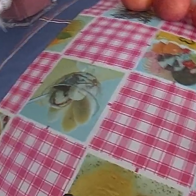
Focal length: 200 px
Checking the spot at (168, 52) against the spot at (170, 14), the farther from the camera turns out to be the spot at (170, 14).
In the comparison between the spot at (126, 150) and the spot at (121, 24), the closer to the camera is the spot at (126, 150).
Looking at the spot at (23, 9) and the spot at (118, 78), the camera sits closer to the spot at (118, 78).
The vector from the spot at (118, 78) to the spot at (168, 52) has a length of 94 mm.
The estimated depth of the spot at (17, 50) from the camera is 371 mm.
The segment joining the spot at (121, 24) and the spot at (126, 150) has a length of 245 mm.
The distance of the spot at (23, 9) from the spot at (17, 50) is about 112 mm.
